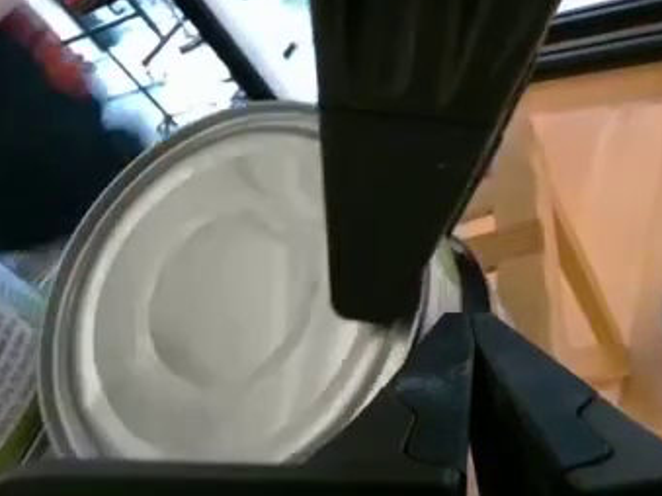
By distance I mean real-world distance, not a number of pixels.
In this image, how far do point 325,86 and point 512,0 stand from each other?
0.028 metres

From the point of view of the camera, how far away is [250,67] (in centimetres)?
198.7

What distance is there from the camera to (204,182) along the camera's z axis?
150 mm

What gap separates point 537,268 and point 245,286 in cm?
9.5

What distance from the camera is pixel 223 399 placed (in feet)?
0.415

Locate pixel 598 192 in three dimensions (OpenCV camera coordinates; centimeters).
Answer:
(18.1, -3.8, 40.8)

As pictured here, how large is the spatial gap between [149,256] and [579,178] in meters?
0.356

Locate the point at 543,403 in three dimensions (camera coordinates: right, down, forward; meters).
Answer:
(0.024, 0.018, 0.070)

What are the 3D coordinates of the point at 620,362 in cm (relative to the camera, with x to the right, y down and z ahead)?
(15.2, 6.0, 31.7)

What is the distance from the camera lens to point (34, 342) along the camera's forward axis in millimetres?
152

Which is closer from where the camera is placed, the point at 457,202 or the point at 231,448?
the point at 457,202

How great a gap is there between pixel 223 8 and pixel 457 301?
1924 millimetres

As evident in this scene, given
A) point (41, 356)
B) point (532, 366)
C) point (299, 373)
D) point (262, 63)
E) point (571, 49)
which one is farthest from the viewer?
point (262, 63)

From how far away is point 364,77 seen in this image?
88 millimetres

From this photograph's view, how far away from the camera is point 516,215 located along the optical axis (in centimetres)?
20.3

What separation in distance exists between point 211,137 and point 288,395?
0.212 feet

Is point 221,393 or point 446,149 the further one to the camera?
point 221,393

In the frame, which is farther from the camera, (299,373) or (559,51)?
(559,51)

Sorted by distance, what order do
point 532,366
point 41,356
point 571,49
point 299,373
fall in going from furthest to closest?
point 571,49
point 41,356
point 299,373
point 532,366

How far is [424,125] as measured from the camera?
0.288 feet

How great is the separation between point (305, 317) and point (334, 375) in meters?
0.015

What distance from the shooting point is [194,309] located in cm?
13.8

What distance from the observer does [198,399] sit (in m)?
0.129
